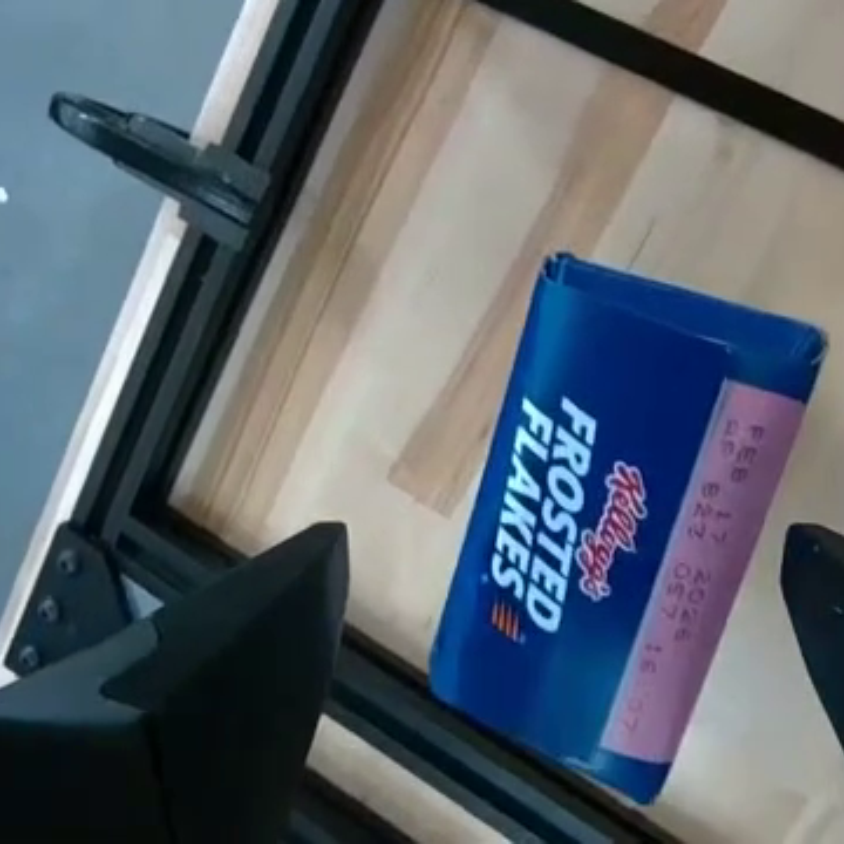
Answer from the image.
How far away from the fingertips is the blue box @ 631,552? 1.2 cm
